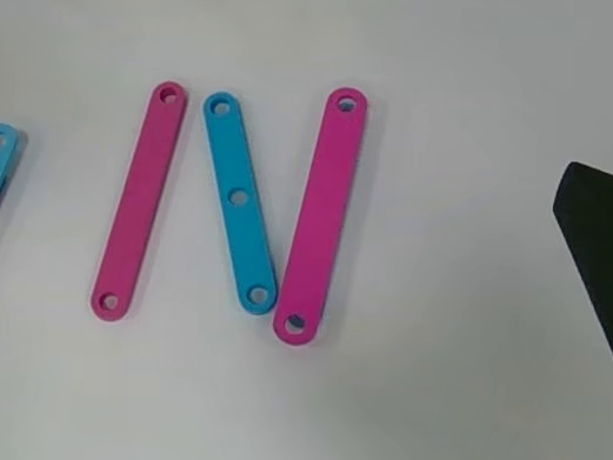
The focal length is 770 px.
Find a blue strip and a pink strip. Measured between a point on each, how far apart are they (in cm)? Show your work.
Blue strip: pixel (221, 108), depth ≈ 39.2 cm
Pink strip: pixel (117, 279), depth ≈ 36.2 cm
Difference across the image ≈ 9.9 cm
Depth difference = 39.2 - 36.2 = 3.0 cm
Total distance = √(difference across the image² + depth difference²) = √(9.9² + 3.0²) = 10.3 cm
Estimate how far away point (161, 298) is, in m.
0.36
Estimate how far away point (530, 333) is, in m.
0.33
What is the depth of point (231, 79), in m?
0.40
